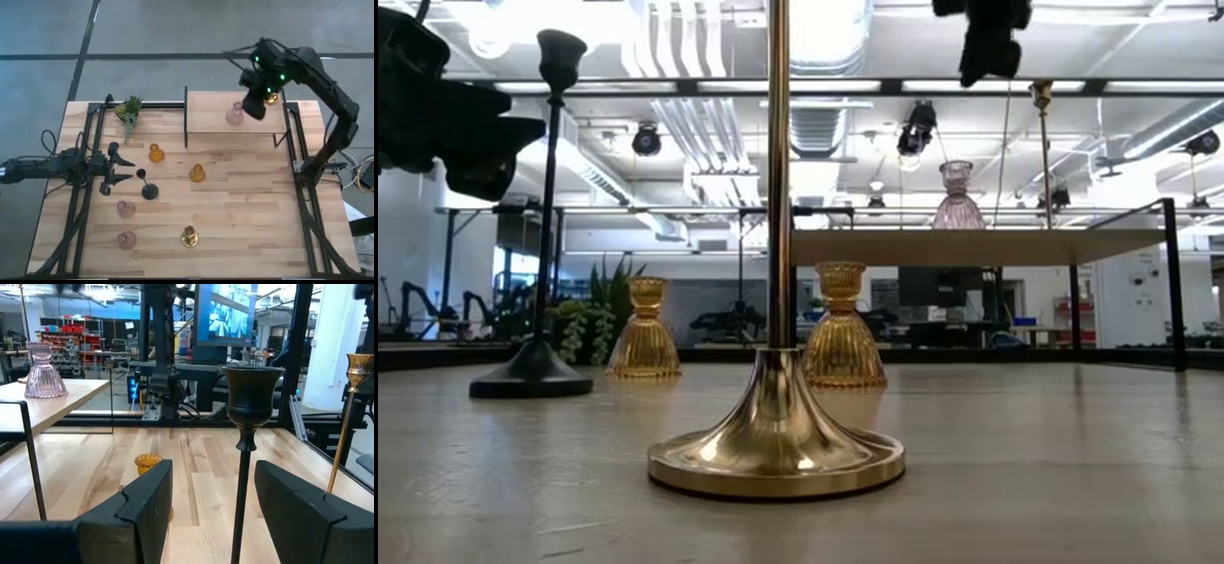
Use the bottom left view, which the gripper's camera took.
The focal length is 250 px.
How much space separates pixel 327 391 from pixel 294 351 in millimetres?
2697

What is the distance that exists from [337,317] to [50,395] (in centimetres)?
316.2

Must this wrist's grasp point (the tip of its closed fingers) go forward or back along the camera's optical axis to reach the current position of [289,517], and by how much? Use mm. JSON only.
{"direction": "back", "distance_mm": 33}

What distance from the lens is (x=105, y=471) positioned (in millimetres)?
514

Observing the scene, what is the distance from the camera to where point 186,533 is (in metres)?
0.364

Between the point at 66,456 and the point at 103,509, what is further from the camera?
the point at 66,456

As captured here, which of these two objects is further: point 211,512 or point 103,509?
point 211,512

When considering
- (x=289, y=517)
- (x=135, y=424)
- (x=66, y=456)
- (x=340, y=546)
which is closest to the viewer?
(x=340, y=546)

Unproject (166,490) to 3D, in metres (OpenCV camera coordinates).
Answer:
(-0.007, 0.023, 0.088)

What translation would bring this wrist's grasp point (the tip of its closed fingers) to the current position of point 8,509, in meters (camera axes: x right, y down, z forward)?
(-0.298, 0.117, 0.294)

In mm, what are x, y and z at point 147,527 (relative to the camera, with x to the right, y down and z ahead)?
(-11, 28, 67)

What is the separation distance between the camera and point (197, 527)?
379 millimetres

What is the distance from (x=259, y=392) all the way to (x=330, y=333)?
10.954 ft

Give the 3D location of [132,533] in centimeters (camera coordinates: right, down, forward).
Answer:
(-1.2, 2.5, 5.6)

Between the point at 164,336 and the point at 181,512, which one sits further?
the point at 164,336

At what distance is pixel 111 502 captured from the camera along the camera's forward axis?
67mm

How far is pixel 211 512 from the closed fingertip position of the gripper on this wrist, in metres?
0.325

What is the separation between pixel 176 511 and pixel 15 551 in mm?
392

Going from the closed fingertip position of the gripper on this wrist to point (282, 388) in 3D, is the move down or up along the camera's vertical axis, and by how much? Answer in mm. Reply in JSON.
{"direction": "up", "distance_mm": 130}

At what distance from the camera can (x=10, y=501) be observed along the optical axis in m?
0.424

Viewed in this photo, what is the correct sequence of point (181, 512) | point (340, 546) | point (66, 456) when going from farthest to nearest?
point (66, 456) → point (181, 512) → point (340, 546)

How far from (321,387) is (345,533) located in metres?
3.455

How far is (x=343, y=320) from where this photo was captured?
2738mm

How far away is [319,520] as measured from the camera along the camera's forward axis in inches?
2.41

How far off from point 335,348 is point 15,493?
10.840 feet

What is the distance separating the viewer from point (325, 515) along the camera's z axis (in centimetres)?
6.0

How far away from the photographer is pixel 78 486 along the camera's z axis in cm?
46.3
